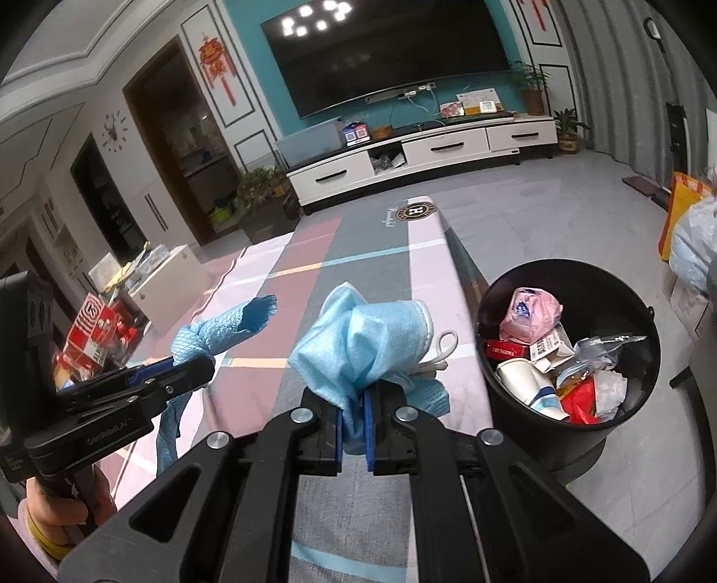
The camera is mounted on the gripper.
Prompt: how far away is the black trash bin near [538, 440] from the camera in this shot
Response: around 179 mm

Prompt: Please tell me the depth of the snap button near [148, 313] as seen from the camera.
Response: not visible

